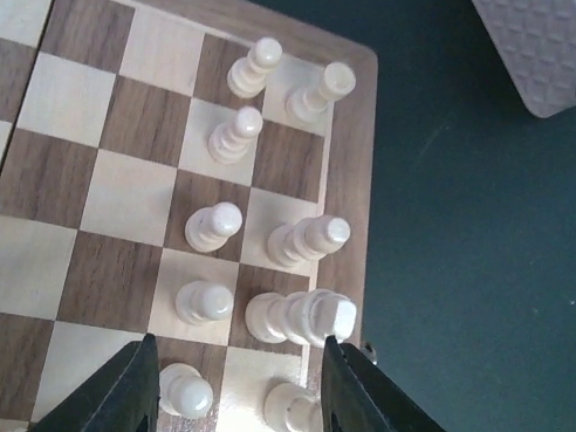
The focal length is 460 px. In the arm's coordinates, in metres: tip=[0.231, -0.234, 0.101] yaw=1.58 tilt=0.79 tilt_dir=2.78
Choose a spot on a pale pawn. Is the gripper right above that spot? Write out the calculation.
Pale pawn: at (210, 225)
Where the gripper would land: (175, 355)
Offset right in the picture ~ 0.004 m
Offset up in the picture ~ 0.041 m
Picture right, in the arm's axes = (cos(yaw), sin(yaw)) = (cos(1.58), sin(1.58)) = (-0.009, 1.000)
Picture up, in the arm's axes = (-sin(yaw), cos(yaw)) = (-1.000, -0.009)
Move = offset right * picture right + offset up * picture up = 0.004 * (-0.009, 1.000) + 0.041 * (-1.000, -0.009) = (-0.041, 0.004) m
New position = tip + move = (0.231, -0.234) + (-0.041, 0.004) = (0.190, -0.230) m
Length of the move = sqrt((-0.041)**2 + 0.004**2) = 0.041 m
Lined up (within 0.02 m)? 0.041 >= 0.02, so no
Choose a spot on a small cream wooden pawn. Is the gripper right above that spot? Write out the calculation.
Small cream wooden pawn: at (249, 73)
Where the gripper would land: (175, 355)
Offset right in the picture ~ 0.022 m
Offset up in the picture ~ 0.105 m
Picture right, in the arm's axes = (cos(yaw), sin(yaw)) = (cos(1.58), sin(1.58)) = (-0.009, 1.000)
Picture up, in the arm's axes = (-sin(yaw), cos(yaw)) = (-1.000, -0.009)
Move = offset right * picture right + offset up * picture up = 0.022 * (-0.009, 1.000) + 0.105 * (-1.000, -0.009) = (-0.105, 0.021) m
New position = tip + move = (0.231, -0.234) + (-0.105, 0.021) = (0.126, -0.213) m
Length of the move = sqrt((-0.105)**2 + 0.021**2) = 0.107 m
Lined up (within 0.02 m)? 0.107 >= 0.02, so no
